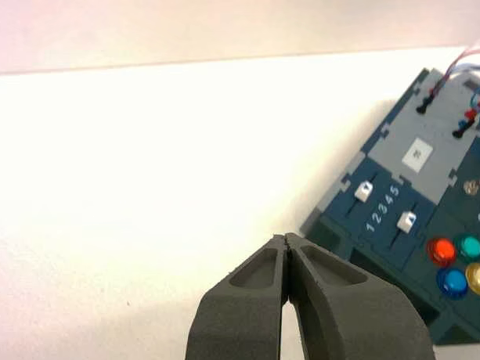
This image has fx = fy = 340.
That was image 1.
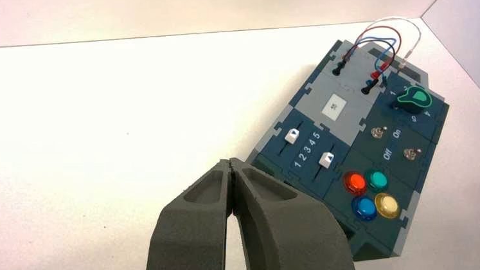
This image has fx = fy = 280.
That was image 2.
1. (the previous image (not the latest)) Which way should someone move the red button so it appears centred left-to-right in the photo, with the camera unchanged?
left
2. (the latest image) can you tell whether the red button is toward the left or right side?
right
